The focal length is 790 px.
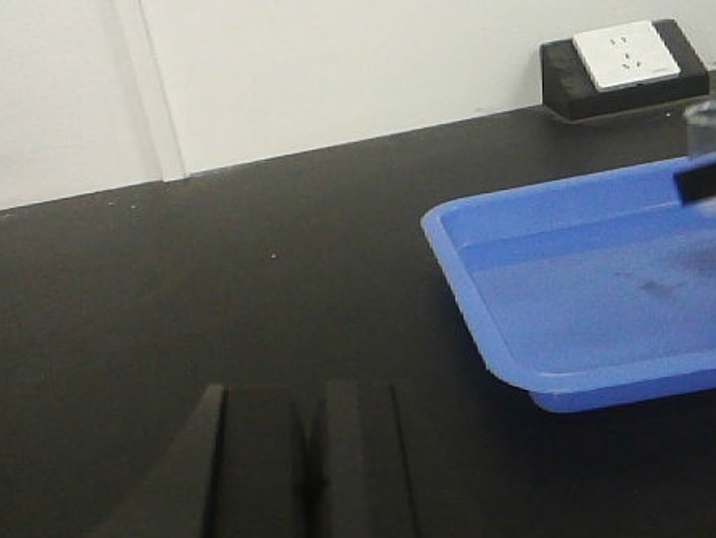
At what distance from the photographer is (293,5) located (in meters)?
0.84

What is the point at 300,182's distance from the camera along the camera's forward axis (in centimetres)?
80.1

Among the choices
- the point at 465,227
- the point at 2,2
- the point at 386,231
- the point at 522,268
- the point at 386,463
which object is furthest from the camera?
the point at 2,2

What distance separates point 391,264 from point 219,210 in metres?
0.24

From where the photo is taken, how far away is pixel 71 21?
82.0cm

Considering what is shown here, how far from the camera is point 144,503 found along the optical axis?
0.09 metres

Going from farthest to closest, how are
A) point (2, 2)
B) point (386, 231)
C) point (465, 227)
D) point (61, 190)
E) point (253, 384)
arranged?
point (61, 190), point (2, 2), point (386, 231), point (465, 227), point (253, 384)

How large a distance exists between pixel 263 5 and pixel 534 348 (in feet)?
1.77

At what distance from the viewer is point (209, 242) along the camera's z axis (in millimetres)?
694

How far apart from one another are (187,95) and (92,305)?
0.33m

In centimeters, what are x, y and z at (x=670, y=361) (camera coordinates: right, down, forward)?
(14.3, 4.2, 38.0)

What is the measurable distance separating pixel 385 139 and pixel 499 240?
327 millimetres

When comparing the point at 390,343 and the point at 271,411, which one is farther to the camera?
the point at 390,343

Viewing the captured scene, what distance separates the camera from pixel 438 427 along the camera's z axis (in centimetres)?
40.9

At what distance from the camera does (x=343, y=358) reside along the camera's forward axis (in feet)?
1.59

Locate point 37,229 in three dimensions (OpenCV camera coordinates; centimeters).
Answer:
(-33.0, -4.0, 80.2)

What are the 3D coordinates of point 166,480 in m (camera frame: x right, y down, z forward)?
(-0.022, 0.024, 0.091)

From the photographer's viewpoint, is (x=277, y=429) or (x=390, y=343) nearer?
(x=277, y=429)

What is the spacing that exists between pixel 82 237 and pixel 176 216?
0.304 feet

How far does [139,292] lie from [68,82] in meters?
0.34

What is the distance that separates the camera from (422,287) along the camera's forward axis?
1.807 ft

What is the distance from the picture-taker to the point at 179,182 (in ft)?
2.86

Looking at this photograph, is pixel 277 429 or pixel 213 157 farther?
pixel 213 157
